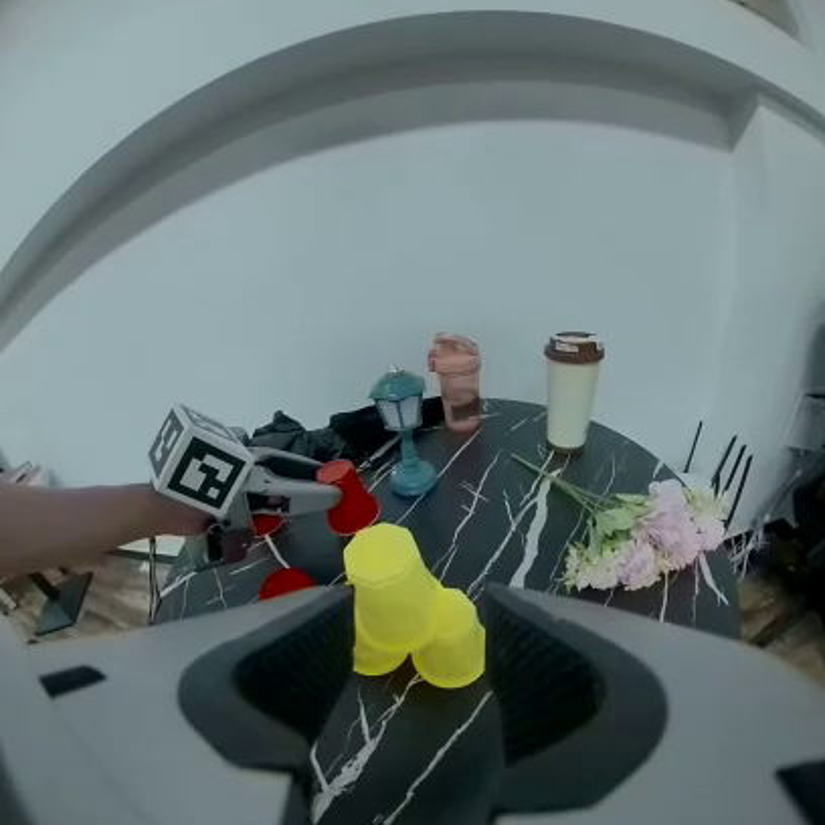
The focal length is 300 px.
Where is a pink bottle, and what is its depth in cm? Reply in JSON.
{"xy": [453, 356], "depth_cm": 54.0}
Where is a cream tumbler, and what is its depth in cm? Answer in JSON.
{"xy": [575, 356], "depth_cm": 39.7}
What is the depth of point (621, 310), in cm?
61.8
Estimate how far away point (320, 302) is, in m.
0.651
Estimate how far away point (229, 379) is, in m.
0.761
